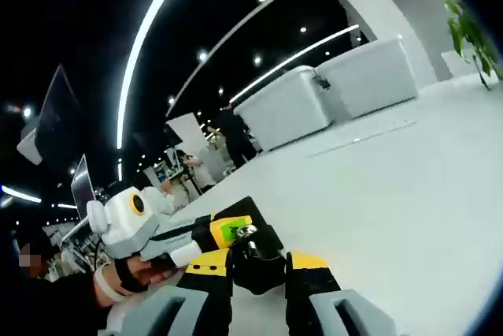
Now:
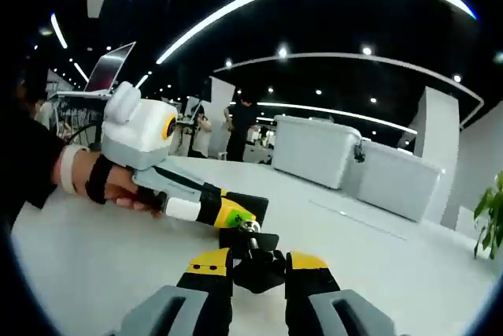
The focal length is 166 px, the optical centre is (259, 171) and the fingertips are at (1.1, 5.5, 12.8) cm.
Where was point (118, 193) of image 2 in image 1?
[148, 276]
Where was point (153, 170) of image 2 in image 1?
[150, 242]
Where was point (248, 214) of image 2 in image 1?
[240, 219]
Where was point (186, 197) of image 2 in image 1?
[182, 243]
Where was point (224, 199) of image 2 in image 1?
[213, 223]
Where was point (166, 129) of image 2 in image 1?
[135, 208]
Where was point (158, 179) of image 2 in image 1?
[157, 245]
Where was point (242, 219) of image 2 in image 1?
[237, 227]
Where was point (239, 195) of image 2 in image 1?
[225, 209]
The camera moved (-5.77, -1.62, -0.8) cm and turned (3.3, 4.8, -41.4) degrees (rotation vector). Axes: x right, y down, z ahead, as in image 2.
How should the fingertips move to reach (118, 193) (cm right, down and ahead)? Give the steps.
Match in image 1: (148, 276)
Lens distortion: too large to triangulate
Estimated depth ≈ 14.1 cm
Right of the camera ≈ -16.6 cm
Down from the camera ≈ 2.6 cm
From the fingertips = (right, down, depth) - fingertips = (-16.6, 2.6, 14.1) - (1.1, 5.5, 12.8) = (-17.7, -2.9, 1.3) cm
If I closed now, would that point be between the fingertips? no
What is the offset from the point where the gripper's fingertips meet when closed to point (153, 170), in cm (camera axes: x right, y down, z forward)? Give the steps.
Match in image 1: (150, 242)
Lens distortion: too large to triangulate
Estimated depth ≈ 14.2 cm
Right of the camera ≈ -10.7 cm
Down from the camera ≈ 0.0 cm
From the fingertips = (right, down, depth) - fingertips = (-10.7, 0.0, 14.2) - (1.1, 5.5, 12.8) = (-11.8, -5.5, 1.4) cm
If I closed now, would that point be between the fingertips? no
